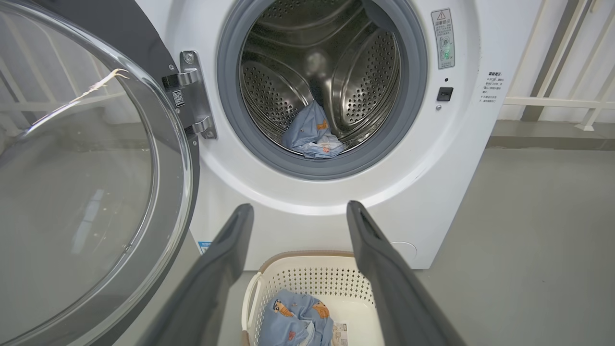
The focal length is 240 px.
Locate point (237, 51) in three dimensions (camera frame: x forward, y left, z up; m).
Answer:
(0.337, 0.102, 0.169)

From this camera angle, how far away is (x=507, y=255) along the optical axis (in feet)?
2.07

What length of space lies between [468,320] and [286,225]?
45.0 cm

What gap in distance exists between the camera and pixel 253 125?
17.40 inches

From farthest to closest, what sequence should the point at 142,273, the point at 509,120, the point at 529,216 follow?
the point at 509,120, the point at 529,216, the point at 142,273

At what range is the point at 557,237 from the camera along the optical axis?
676mm

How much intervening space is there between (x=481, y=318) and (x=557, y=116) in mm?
1463

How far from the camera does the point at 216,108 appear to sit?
0.38 m

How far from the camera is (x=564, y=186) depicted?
0.89 metres

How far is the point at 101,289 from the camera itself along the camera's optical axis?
0.22m

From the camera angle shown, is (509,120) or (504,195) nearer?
(504,195)

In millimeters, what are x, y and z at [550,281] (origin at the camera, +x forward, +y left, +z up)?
(558, -619, -291)

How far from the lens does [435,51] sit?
339 mm

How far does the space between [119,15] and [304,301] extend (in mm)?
570

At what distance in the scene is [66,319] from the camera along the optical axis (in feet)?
0.61

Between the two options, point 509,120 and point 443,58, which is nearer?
point 443,58

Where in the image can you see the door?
(91, 183)

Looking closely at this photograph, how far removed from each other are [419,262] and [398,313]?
59.8cm
